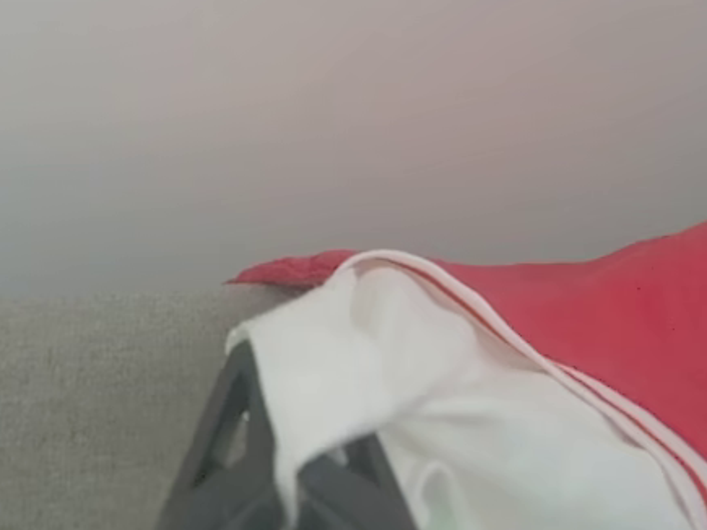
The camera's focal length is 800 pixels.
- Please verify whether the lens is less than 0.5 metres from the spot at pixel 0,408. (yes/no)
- Yes
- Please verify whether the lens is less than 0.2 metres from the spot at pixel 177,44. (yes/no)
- No
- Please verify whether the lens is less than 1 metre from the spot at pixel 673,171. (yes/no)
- Yes
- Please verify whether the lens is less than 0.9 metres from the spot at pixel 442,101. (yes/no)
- Yes
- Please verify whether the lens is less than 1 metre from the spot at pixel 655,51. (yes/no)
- Yes
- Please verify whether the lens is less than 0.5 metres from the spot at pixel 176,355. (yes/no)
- Yes
